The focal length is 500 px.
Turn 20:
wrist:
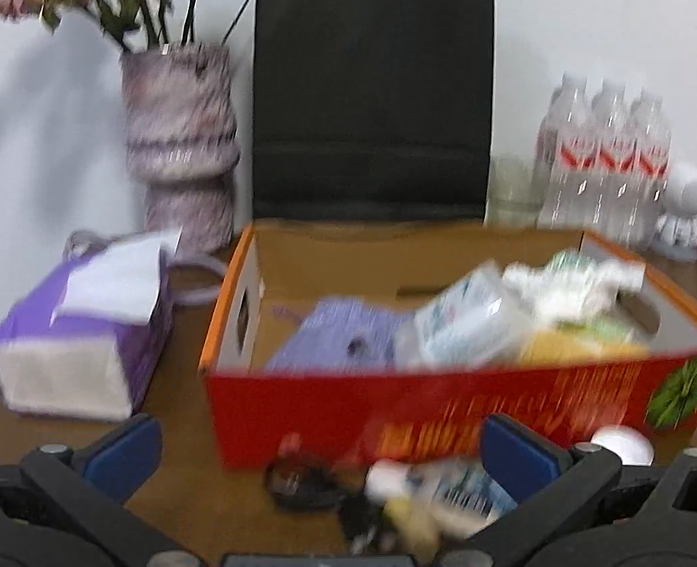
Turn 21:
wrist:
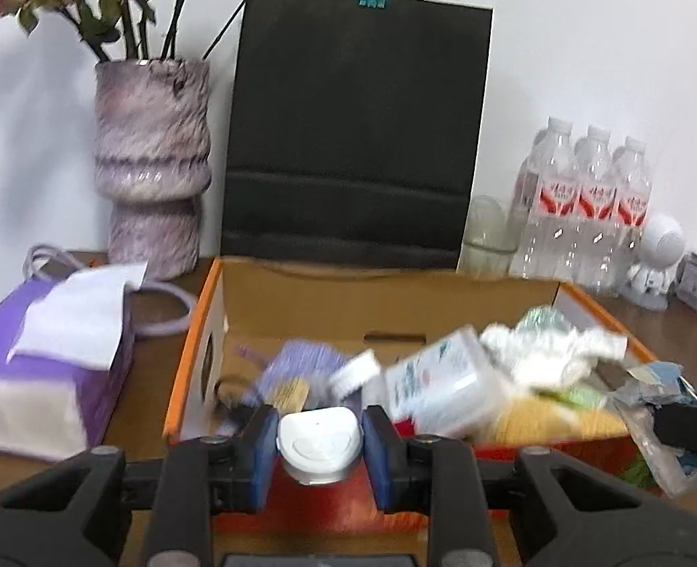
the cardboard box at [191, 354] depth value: 274 mm
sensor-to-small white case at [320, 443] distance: 127 mm
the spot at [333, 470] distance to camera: 123 mm
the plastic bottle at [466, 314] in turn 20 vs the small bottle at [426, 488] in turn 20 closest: the small bottle
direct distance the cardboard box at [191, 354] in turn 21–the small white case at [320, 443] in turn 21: 168 mm
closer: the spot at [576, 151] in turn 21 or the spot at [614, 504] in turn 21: the spot at [614, 504] in turn 21
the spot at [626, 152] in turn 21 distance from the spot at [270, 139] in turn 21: 480 mm
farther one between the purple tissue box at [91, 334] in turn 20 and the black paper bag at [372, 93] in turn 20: the black paper bag
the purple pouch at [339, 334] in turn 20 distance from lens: 381 mm
